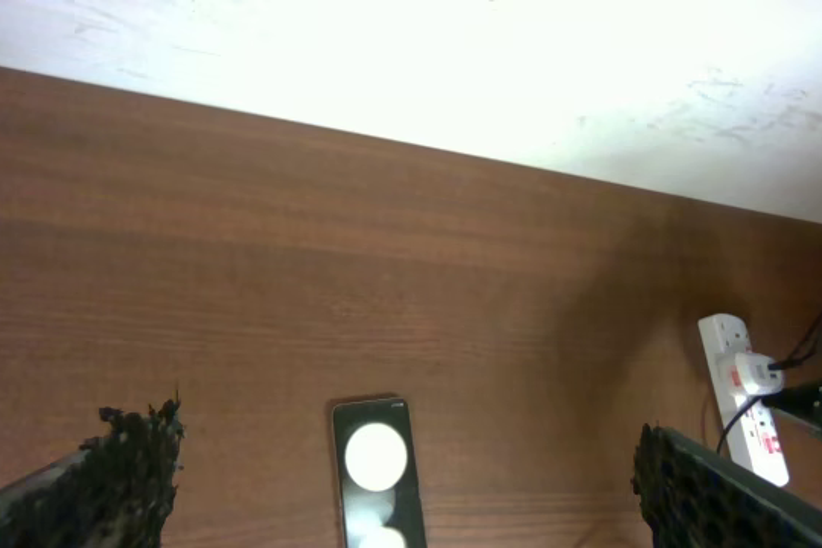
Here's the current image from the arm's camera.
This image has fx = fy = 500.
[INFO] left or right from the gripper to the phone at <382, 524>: Left
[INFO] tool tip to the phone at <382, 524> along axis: 21.1 cm
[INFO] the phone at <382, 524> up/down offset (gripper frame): 30.3 cm down
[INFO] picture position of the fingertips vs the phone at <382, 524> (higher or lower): Higher
